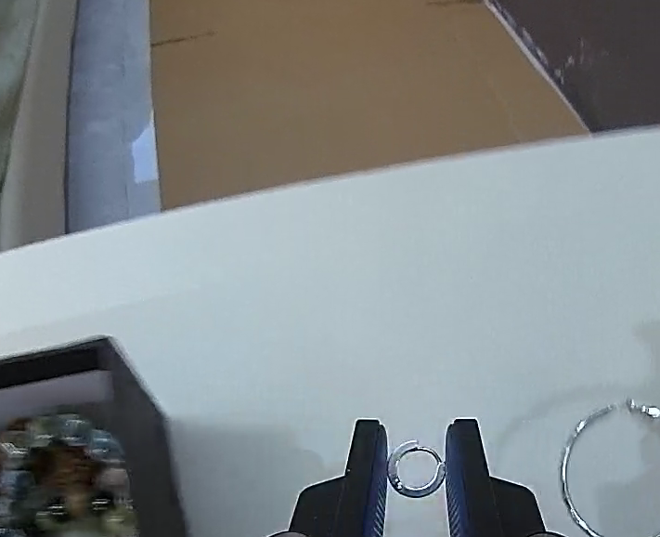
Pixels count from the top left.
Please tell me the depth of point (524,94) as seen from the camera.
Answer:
about 0.915 m
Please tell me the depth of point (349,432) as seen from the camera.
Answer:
about 0.175 m
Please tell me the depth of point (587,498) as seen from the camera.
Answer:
about 0.161 m
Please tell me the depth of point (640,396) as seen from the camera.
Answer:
about 0.180 m
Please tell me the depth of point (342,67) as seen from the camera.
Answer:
about 0.934 m
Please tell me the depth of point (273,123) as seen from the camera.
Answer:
about 0.860 m
